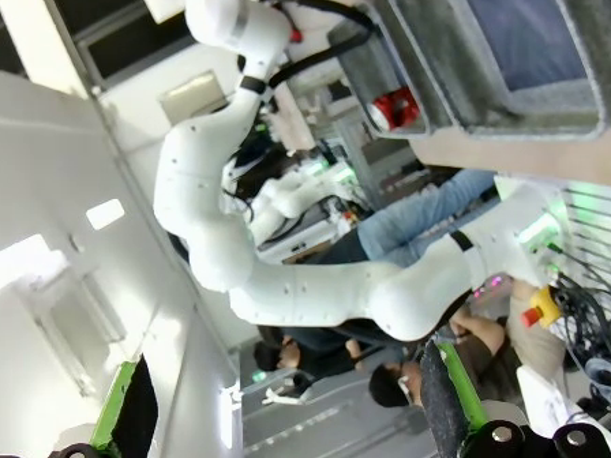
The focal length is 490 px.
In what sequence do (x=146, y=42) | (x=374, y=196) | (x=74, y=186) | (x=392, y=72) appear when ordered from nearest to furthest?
(x=392, y=72), (x=374, y=196), (x=74, y=186), (x=146, y=42)

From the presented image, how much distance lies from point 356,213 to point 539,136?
85.24 inches

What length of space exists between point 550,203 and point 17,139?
368.3 centimetres

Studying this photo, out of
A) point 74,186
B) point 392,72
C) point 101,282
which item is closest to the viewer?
point 392,72

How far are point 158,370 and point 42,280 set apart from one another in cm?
133.9

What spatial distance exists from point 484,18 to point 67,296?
3.067 meters

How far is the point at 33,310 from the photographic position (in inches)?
98.28

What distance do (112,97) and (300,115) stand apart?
418.4 cm

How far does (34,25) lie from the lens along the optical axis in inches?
195.93

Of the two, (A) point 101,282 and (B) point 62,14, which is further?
(B) point 62,14

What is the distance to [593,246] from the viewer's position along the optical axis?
0.785 m

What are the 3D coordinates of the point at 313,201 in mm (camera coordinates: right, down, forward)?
(39, -141, 2536)

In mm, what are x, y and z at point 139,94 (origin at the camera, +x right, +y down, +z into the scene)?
(-2037, -1678, 5836)

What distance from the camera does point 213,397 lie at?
4.560m

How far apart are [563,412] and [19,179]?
3.444 metres

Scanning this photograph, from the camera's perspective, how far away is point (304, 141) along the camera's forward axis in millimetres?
2657

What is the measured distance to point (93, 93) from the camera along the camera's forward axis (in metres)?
5.637

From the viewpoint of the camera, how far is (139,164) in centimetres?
599.0

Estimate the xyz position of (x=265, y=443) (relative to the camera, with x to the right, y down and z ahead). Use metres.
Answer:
(-0.353, 2.001, 4.371)

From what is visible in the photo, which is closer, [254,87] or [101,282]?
[254,87]

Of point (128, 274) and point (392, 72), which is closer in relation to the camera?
point (392, 72)

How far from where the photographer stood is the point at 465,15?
566mm

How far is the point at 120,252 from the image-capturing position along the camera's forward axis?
14.129 ft
